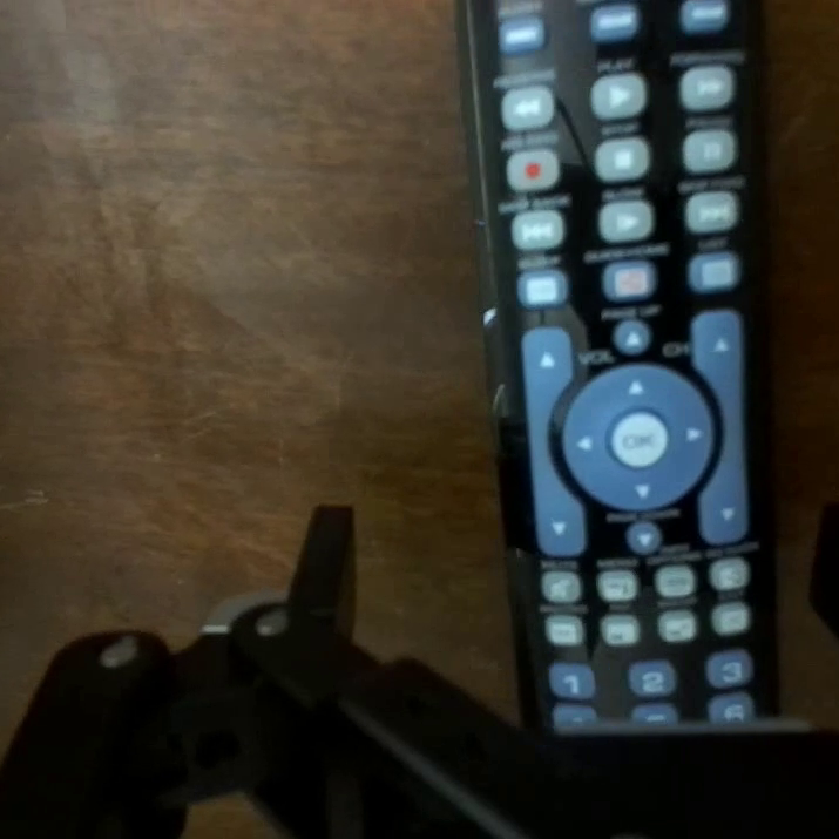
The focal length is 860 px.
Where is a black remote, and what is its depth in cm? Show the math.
Pixel: (613, 115)
Edge pixels: (491, 365), (765, 356)
Span in pixels = √((765 − 491)² + (365 − 356)²) = 274 px
True span ≈ 4.7 cm
Depth = focal length × true span / span in pixels = 860 × 4.7 / 274 = 14.8 cm
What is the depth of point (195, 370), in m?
0.182
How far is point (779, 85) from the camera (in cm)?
16.1
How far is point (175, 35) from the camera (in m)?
0.167
